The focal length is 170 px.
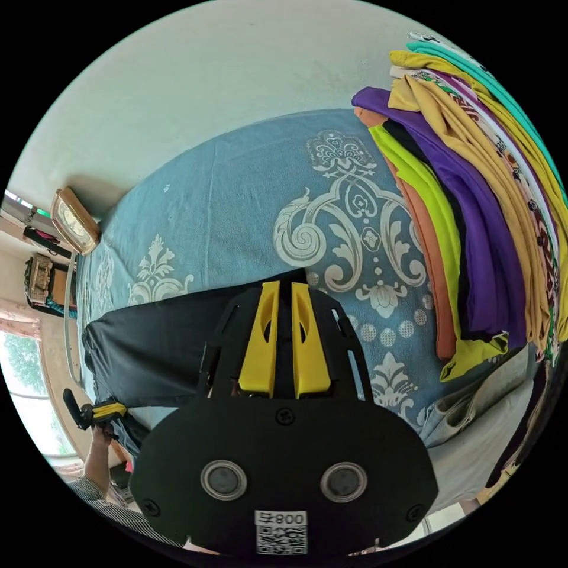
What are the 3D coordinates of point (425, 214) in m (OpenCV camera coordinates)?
(0.149, -0.080, 0.130)

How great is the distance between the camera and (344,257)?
7.05 inches

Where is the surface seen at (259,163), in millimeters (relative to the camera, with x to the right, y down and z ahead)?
(-46, -209, 228)

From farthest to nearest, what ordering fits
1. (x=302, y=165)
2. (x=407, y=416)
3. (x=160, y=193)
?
(x=160, y=193)
(x=302, y=165)
(x=407, y=416)

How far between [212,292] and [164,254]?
0.145 metres

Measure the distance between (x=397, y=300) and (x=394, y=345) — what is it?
0.050 meters

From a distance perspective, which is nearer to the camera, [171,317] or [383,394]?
[383,394]

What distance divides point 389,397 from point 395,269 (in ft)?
0.480

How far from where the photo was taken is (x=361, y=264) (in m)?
0.173

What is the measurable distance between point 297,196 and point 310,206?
0.080 feet

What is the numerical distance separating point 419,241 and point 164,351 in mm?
409

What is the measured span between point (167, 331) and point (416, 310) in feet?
1.159

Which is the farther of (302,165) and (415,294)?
(302,165)

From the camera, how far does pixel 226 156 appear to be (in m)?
0.250

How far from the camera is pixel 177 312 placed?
0.228m

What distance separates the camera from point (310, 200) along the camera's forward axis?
0.198 m

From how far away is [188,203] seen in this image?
254 millimetres

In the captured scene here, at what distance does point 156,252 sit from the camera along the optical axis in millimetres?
261

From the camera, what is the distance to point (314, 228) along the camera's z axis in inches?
7.57

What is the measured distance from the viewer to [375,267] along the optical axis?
169 millimetres

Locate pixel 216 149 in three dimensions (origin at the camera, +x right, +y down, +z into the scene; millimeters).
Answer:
(-151, -297, 262)

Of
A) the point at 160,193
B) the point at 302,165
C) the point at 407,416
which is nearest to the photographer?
the point at 407,416

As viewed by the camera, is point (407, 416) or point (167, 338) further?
point (167, 338)
